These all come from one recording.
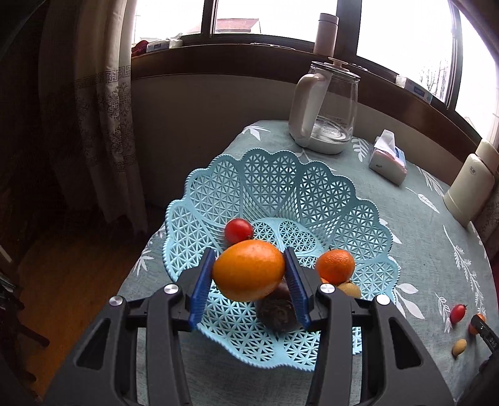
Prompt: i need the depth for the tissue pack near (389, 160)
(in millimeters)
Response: 324

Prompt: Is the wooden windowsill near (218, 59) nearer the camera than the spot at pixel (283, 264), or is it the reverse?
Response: spot at pixel (283, 264)

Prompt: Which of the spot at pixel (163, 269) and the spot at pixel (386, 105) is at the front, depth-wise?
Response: spot at pixel (163, 269)

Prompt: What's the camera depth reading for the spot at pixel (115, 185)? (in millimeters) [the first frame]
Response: 893

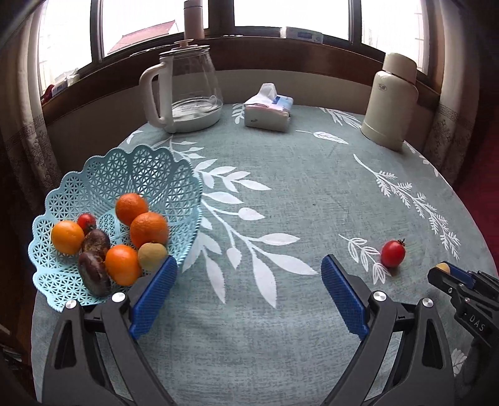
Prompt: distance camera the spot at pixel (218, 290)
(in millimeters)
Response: 155

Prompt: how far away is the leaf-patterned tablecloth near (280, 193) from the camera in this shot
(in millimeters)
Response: 242

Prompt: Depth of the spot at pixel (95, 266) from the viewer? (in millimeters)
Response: 116

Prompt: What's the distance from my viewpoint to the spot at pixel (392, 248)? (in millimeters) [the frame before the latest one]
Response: 207

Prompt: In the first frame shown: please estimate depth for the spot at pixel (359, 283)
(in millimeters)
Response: 155

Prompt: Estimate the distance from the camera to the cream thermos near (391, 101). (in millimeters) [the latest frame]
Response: 296

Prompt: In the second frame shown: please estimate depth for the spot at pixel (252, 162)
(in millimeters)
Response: 287

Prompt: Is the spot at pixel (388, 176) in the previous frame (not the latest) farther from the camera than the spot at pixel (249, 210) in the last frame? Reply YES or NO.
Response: YES

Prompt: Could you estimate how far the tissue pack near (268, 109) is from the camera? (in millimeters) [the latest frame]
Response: 352

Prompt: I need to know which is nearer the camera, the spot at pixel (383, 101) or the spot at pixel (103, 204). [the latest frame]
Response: spot at pixel (103, 204)

